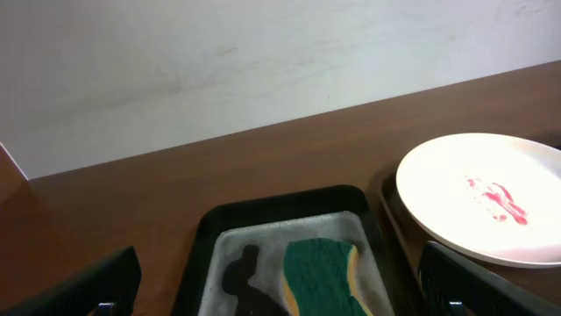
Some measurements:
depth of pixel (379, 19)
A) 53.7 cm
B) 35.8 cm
A) 53.7 cm
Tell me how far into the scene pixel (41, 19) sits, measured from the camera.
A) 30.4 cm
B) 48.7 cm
B) 48.7 cm
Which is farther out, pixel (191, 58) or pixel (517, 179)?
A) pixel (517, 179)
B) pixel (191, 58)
B) pixel (191, 58)
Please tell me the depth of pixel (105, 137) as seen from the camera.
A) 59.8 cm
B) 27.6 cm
A) 59.8 cm
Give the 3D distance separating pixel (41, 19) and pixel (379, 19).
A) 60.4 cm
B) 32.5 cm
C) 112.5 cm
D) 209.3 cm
A) 60.4 cm
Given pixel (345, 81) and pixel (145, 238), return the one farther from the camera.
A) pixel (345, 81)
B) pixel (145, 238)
A) pixel (345, 81)
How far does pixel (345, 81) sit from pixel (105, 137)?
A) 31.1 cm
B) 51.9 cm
B) 51.9 cm
